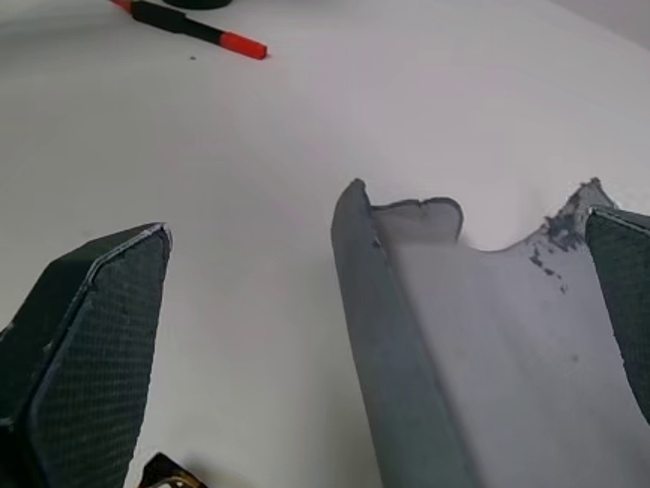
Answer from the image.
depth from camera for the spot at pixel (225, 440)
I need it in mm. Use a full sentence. The z-distance from the camera to the spot at pixel (225, 440) is 186 millimetres.
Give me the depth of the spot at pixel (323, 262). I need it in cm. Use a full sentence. Seen from the camera, the spot at pixel (323, 262) lies at a depth of 25.3 centimetres.
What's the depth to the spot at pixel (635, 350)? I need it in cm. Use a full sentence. The distance from the camera to the spot at pixel (635, 350) is 8.8 centimetres.
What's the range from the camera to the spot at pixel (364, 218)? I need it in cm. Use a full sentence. From the viewpoint of this photo, the spot at pixel (364, 218) is 22.7 centimetres away.
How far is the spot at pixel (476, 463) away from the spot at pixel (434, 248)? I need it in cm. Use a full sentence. As the crow flies, the spot at pixel (476, 463) to the spot at pixel (434, 248) is 9.9 centimetres.
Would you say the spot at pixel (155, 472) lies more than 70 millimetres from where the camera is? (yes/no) yes
